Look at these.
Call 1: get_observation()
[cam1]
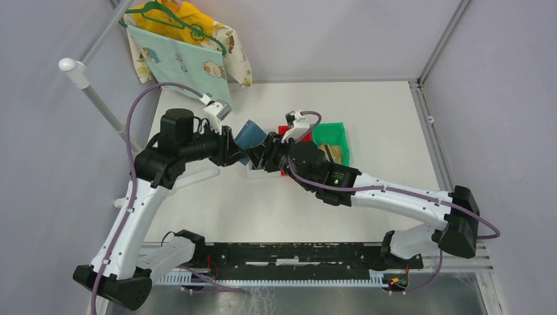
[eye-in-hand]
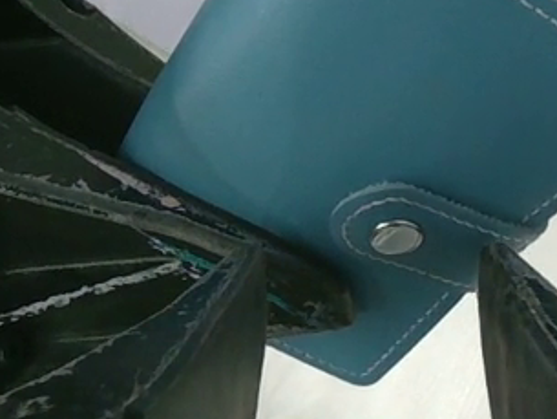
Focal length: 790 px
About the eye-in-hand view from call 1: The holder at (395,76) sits 4.9 inches from the camera.
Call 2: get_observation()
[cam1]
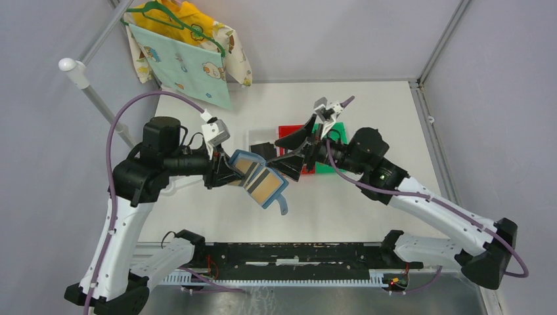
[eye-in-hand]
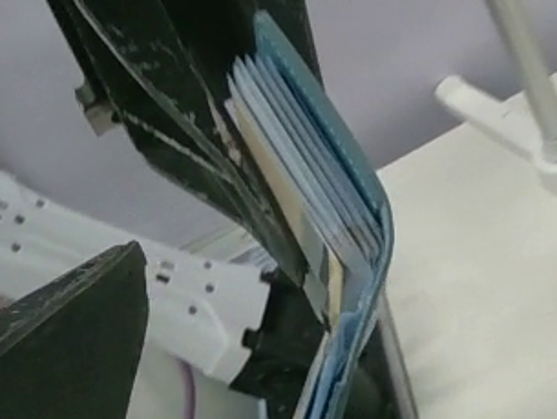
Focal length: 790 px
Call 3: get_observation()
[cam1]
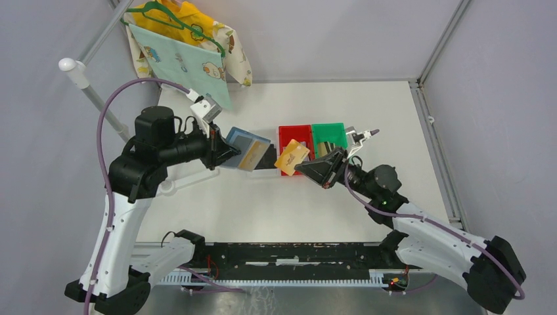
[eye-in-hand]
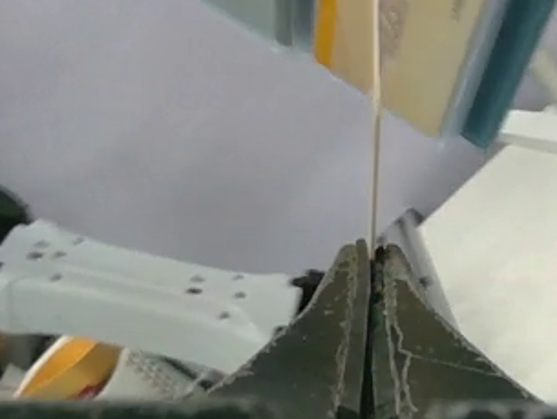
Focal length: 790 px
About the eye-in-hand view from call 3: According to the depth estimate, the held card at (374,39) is 9.7 inches from the camera.
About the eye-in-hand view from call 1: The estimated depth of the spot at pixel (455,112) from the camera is 5.0 inches.
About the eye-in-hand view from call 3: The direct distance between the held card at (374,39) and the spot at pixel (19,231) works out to 14.3 inches.
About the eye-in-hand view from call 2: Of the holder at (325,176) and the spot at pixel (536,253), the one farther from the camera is the spot at pixel (536,253).
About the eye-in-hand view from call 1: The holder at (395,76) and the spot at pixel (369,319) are 2.4 inches apart.
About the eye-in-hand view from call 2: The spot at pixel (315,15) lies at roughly 28.8 inches from the camera.
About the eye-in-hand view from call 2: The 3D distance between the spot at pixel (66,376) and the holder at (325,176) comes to 3.5 inches.
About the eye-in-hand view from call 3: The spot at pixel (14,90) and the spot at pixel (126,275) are 13.1 inches apart.
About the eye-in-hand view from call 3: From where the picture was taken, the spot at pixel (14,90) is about 30.7 inches away.
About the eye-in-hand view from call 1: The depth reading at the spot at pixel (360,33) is 4.8 inches.
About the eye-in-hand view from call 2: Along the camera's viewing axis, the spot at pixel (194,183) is 10.4 inches out.
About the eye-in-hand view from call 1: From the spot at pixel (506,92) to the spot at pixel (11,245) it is 3.8 inches.
